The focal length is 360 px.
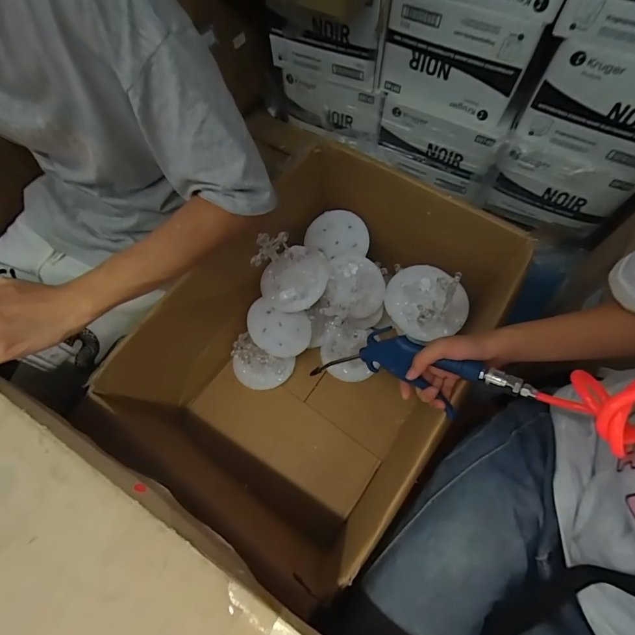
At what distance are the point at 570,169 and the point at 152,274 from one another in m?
1.12

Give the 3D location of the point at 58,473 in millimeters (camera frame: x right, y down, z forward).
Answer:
(-221, 133, 309)

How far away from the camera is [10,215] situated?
0.65m

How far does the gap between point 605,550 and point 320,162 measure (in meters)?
0.67

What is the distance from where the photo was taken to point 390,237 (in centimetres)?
74.4

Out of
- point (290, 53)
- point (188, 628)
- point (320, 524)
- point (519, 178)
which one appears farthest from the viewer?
point (290, 53)

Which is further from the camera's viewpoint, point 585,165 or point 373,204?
point 585,165

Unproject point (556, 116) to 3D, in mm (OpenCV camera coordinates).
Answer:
(609, -513, 927)

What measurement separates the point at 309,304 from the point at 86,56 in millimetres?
465

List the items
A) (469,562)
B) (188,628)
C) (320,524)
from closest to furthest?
(188,628) → (469,562) → (320,524)

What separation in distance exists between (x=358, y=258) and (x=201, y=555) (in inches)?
20.68

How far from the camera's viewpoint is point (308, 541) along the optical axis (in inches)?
24.39

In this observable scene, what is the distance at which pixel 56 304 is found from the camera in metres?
0.37

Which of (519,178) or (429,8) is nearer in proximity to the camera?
(429,8)

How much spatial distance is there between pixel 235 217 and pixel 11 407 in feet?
0.95

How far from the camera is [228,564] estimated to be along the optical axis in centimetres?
29.0

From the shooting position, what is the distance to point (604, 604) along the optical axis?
1.250 feet

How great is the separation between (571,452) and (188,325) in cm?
57.3

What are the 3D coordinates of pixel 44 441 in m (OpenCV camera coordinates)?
(-0.241, 0.110, 0.320)

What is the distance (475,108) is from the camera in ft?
3.40

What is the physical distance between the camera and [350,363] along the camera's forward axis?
2.430 ft

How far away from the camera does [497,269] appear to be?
2.075 feet

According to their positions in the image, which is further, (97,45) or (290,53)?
(290,53)
